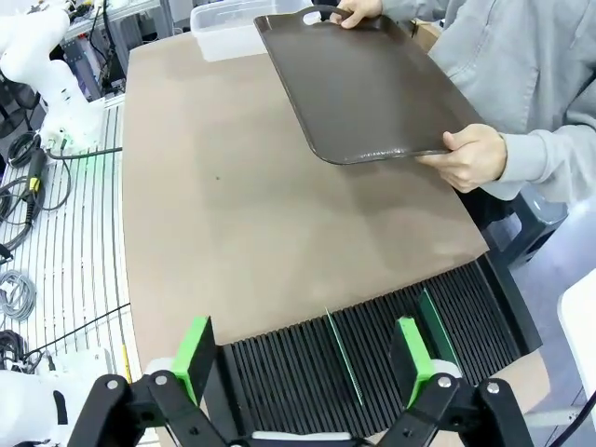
### Camera distance of the point at [73, 52]?
A) 3812mm
B) 1423mm
C) 2329mm
D) 869mm
B) 1423mm

### What's the depth of the point at [510, 70] in this frame?
A) 888mm
B) 210mm
C) 431mm
C) 431mm

### What's the camera's distance to the point at [291, 364]?
A) 759mm
B) 1378mm
C) 418mm
C) 418mm

### The point at [458, 68] from the point at [291, 364], distance?
A) 576mm
B) 309mm
A) 576mm

### Estimate the distance that separates the point at [510, 70] and the point at [191, 204].
A) 601mm
B) 915mm
A) 601mm

